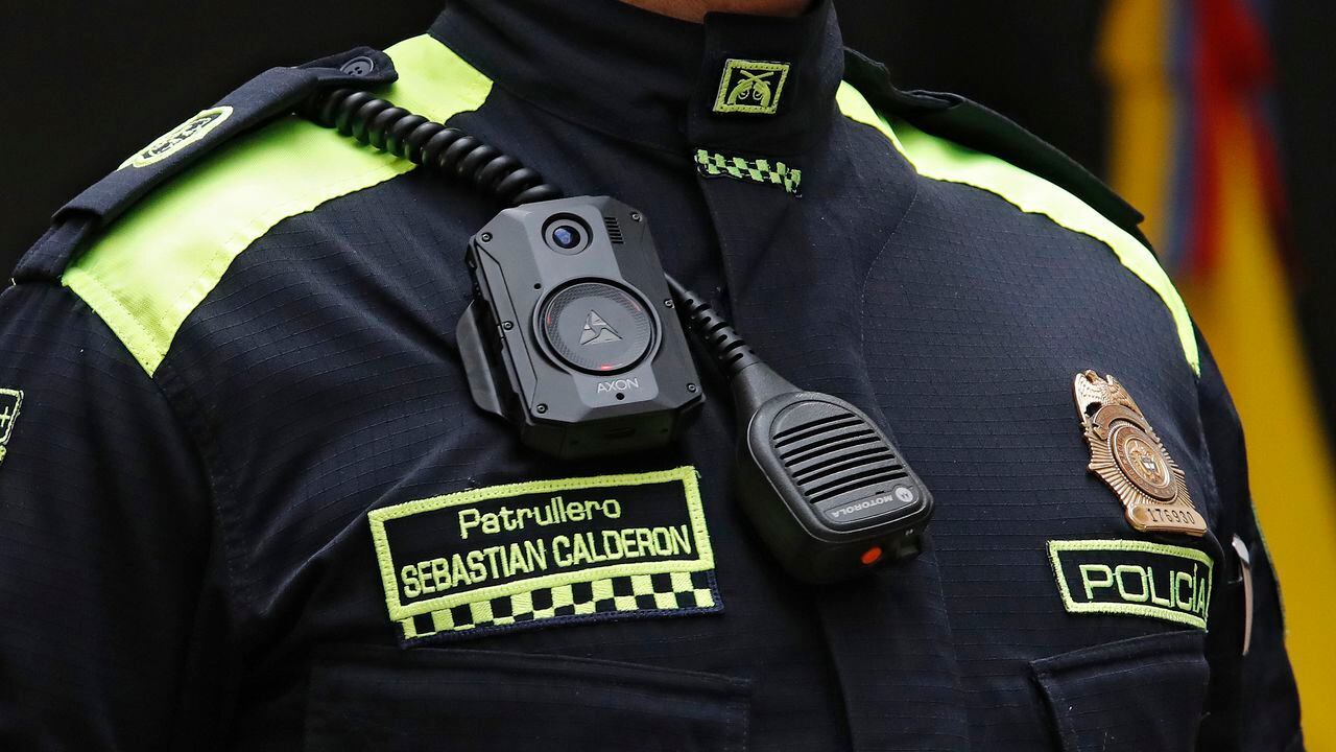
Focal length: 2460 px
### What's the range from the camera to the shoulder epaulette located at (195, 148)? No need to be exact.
~95 centimeters

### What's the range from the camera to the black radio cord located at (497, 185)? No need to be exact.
~95 centimeters

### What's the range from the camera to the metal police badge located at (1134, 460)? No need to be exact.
~99 centimeters

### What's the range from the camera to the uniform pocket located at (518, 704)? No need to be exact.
~88 centimeters

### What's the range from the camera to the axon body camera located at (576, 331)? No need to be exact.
~90 centimeters

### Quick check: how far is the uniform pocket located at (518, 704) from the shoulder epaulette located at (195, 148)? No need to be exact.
~25 centimeters

